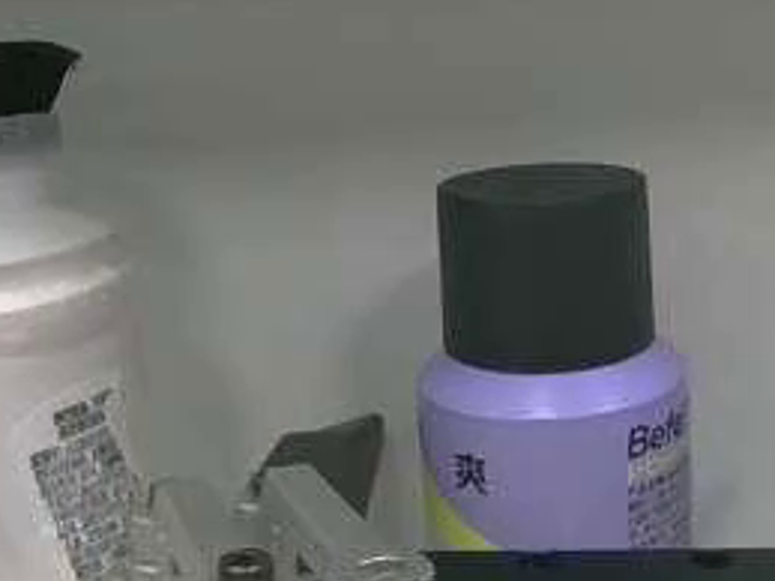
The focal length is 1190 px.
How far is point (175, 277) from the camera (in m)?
0.212
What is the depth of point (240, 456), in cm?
21.8
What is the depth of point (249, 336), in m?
0.215
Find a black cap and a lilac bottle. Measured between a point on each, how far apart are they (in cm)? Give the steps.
Black cap: at (543, 244), depth ~ 17.4 cm
Lilac bottle: at (555, 408), depth ~ 17.3 cm
Gap in the image plane ~ 2.4 cm
Depth gap = 17.4 - 17.3 = 0.1 cm
Total distance = sqrt(gap in the image plane**2 + depth gap**2) = sqrt(2.4**2 + 0.1**2) = 2.4 cm
